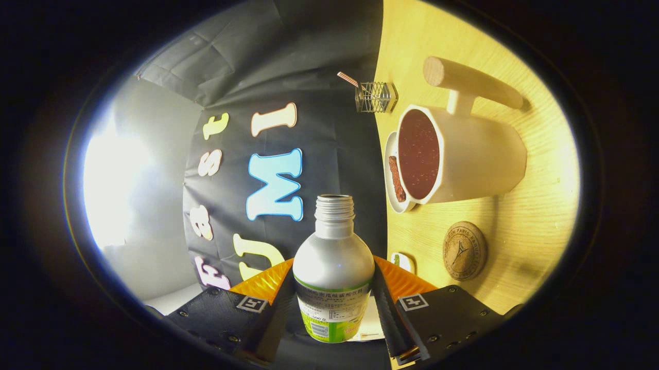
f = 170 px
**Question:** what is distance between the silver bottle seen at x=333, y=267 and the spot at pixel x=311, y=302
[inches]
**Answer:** 1.7 inches.

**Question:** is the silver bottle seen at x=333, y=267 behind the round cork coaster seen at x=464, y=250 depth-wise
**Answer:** No.

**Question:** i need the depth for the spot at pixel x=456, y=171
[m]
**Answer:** 0.081 meters.

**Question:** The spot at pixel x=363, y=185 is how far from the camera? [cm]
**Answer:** 62.7 centimeters.

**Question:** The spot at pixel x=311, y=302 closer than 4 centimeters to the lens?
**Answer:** No.

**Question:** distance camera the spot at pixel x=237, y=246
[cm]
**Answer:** 69.3 centimeters.

